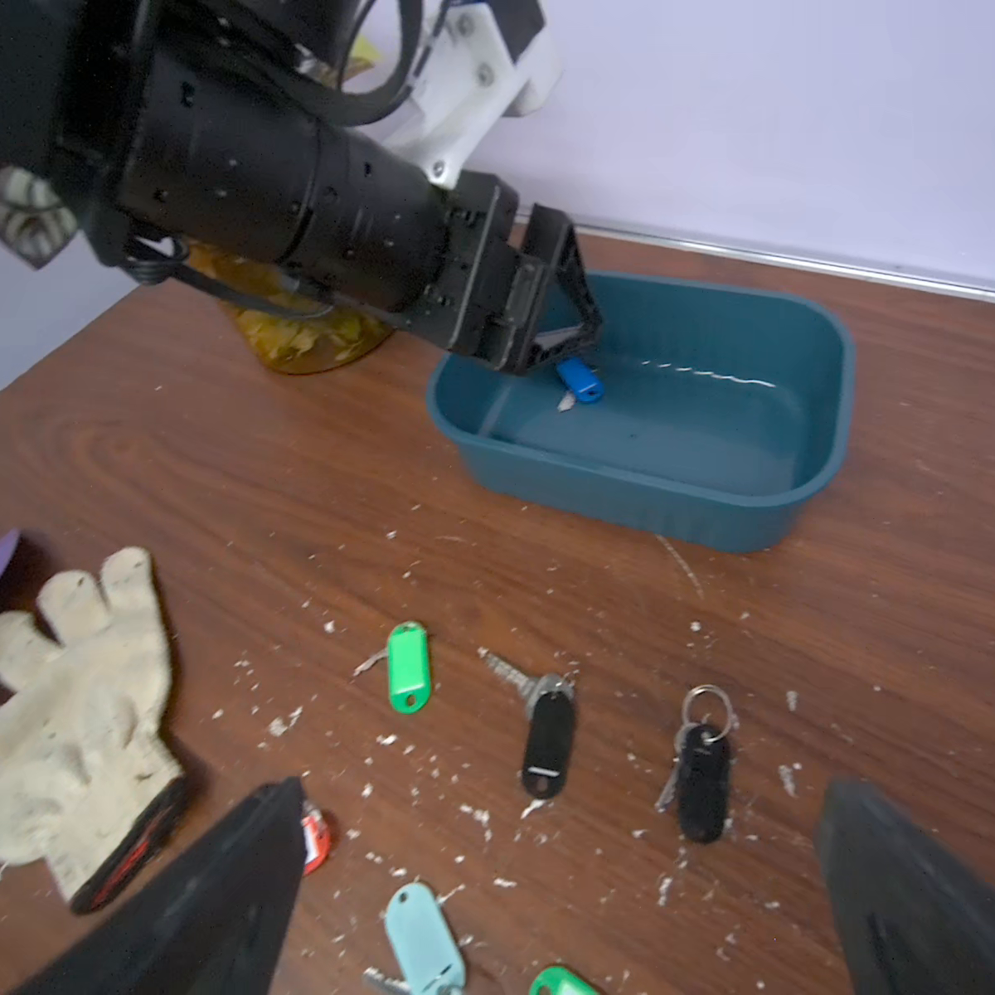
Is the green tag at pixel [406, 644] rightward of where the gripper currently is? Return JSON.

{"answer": false}

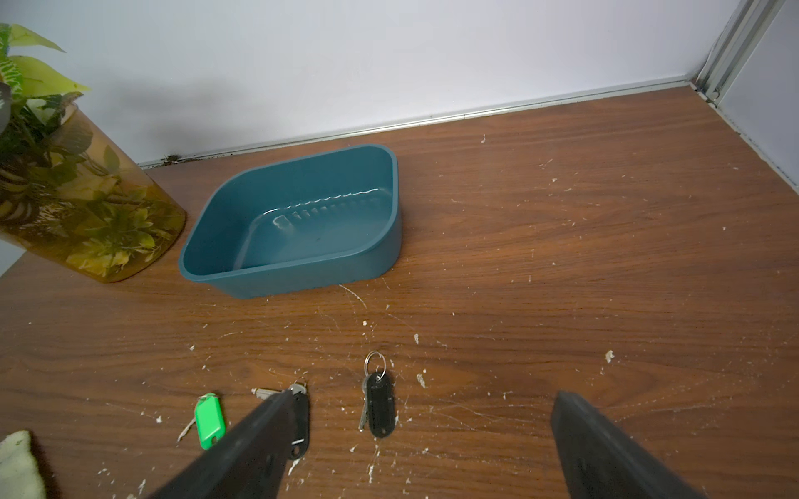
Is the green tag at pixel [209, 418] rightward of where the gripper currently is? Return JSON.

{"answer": false}

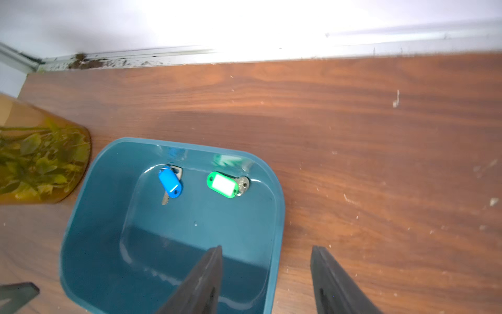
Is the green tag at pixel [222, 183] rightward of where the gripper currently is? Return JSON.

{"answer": false}

